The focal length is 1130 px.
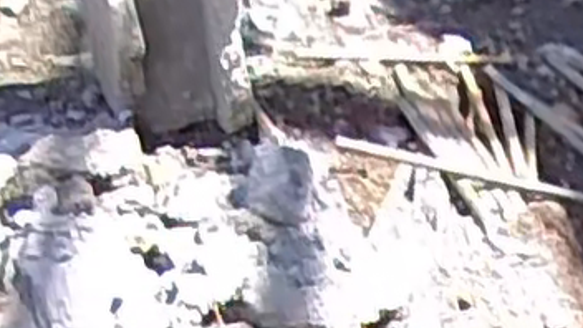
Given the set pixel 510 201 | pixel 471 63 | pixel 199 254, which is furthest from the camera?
pixel 471 63

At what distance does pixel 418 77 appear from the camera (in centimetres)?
113.8

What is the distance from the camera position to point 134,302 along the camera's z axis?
704 mm

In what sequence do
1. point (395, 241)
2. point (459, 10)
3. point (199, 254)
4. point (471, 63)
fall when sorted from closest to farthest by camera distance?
1. point (199, 254)
2. point (395, 241)
3. point (471, 63)
4. point (459, 10)

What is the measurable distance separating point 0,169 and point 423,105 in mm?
405

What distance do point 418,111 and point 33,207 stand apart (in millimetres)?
412

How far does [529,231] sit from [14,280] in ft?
1.30

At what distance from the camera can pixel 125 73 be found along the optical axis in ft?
3.08

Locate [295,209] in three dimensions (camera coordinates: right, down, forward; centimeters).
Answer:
(0.3, 3.2, 78.9)

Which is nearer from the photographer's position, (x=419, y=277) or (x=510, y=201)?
(x=419, y=277)

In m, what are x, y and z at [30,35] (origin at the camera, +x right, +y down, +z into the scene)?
(-0.293, -0.144, 1.251)

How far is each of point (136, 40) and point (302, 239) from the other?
0.808 ft

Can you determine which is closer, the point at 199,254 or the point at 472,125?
the point at 199,254

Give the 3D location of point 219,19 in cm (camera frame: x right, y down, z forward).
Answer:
(-5.9, -11.8, 91.5)

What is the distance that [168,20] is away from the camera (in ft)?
3.07

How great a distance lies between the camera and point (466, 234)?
860 mm

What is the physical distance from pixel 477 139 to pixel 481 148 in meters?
0.02

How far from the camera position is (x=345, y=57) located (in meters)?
1.18

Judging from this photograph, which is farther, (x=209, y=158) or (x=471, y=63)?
(x=471, y=63)

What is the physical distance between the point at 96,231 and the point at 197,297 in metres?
0.11

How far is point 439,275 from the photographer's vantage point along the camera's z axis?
0.80 metres

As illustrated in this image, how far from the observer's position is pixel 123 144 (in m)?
0.92

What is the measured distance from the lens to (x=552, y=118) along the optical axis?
1107 mm
